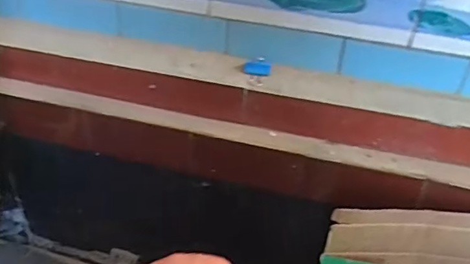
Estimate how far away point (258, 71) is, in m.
0.61
